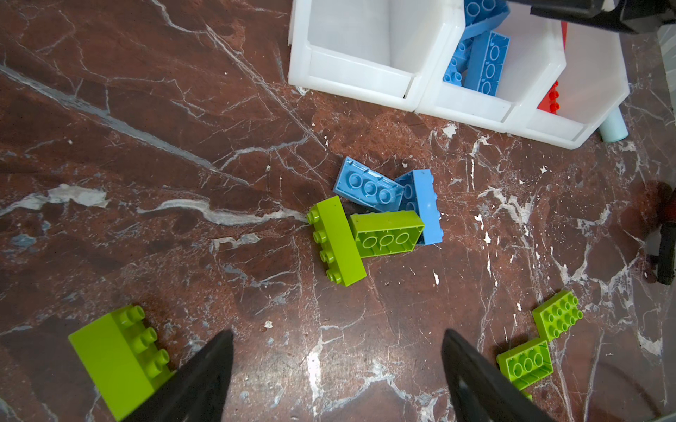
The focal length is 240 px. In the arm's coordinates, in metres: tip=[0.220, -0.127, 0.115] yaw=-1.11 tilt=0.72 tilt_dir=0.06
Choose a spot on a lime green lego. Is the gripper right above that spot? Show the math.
Lime green lego: pixel (332, 235)
Going straight down, the gripper lands at: (291, 300)
Offset right in the picture ≈ 0.024 m
Offset up in the picture ≈ 0.048 m
Picture right, in the arm's axes = (cos(yaw), sin(yaw)) = (cos(-1.11), sin(-1.11)) = (0.445, -0.896)
Picture up, in the arm's axes = (-sin(yaw), cos(yaw)) = (0.896, 0.445)
Move = offset right × picture right + offset up × picture up = 0.024 × (0.445, -0.896) + 0.048 × (0.896, 0.445) = (0.054, 0.000) m
Target = tip + move = (0.220, -0.127) + (0.054, 0.000) = (0.274, -0.127) m
Length of the move = √(0.054² + 0.000²) = 0.054 m
Lined up (within 0.02 m)? 0.054 ≥ 0.02, so no
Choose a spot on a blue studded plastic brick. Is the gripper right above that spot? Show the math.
Blue studded plastic brick: pixel (362, 185)
Going straight down, the gripper lands at: (291, 300)
Offset right in the picture ≈ 0.061 m
Offset up in the picture ≈ 0.095 m
Picture right, in the arm's axes = (cos(yaw), sin(yaw)) = (cos(-1.11), sin(-1.11)) = (0.445, -0.896)
Picture up, in the arm's axes = (-sin(yaw), cos(yaw)) = (0.896, 0.445)
Move = offset right × picture right + offset up × picture up = 0.061 × (0.445, -0.896) + 0.095 × (0.896, 0.445) = (0.112, -0.012) m
Target = tip + move = (0.220, -0.127) + (0.112, -0.012) = (0.332, -0.139) m
Length of the move = √(0.112² + (-0.012)²) = 0.113 m
Lined up (within 0.02 m)? 0.113 ≥ 0.02, so no
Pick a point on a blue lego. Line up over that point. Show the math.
Blue lego: pixel (491, 44)
Going straight down, the gripper lands at: (291, 300)
Offset right in the picture ≈ 0.192 m
Offset up in the picture ≈ 0.236 m
Picture right, in the arm's axes = (cos(yaw), sin(yaw)) = (cos(-1.11), sin(-1.11)) = (0.445, -0.896)
Picture up, in the arm's axes = (-sin(yaw), cos(yaw)) = (0.896, 0.445)
Move = offset right × picture right + offset up × picture up = 0.192 × (0.445, -0.896) + 0.236 × (0.896, 0.445) = (0.297, -0.067) m
Target = tip + move = (0.220, -0.127) + (0.297, -0.067) = (0.517, -0.194) m
Length of the move = √(0.297² + (-0.067)²) = 0.304 m
Already lined up (within 0.02 m)? 0.304 ≥ 0.02, so no
